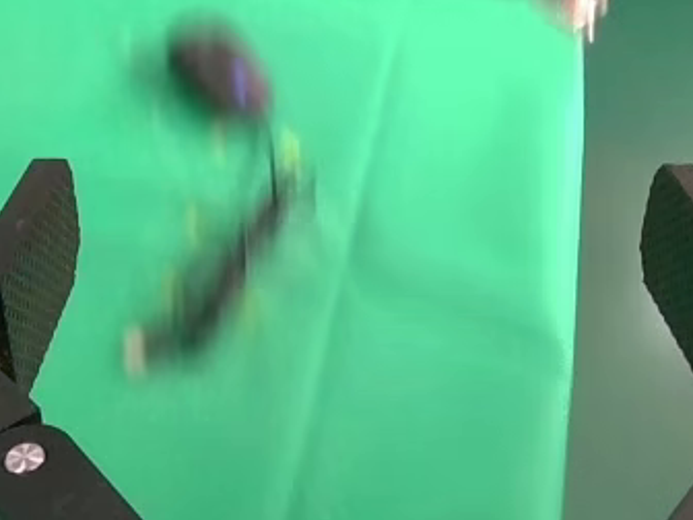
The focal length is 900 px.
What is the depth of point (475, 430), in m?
0.48
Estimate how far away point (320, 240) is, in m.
0.55
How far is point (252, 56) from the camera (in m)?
0.65
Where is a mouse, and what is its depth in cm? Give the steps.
Position in the image: (215, 71)
Edge pixels: (172, 71), (262, 71)
Span in the image = 262 − 172 = 90 px
Physical span ≈ 6.3 cm
Depth = focal length × physical span ÷ span in the image = 900 × 6.3 ÷ 90 = 63.0 cm
